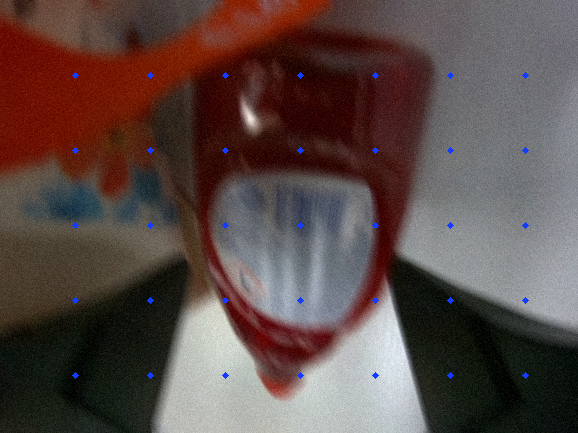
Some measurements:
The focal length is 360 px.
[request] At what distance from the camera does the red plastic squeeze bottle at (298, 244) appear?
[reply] about 141 millimeters
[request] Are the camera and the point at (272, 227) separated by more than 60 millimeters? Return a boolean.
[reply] true
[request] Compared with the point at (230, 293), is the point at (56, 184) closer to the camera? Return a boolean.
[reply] true
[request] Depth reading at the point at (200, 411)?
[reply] about 340 millimeters
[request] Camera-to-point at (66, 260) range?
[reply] about 118 millimeters
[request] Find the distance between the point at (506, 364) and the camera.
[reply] about 70 millimeters
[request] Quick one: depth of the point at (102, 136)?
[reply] about 113 millimeters
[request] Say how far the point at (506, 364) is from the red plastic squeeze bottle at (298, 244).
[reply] about 84 millimeters
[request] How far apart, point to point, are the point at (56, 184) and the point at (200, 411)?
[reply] about 307 millimeters
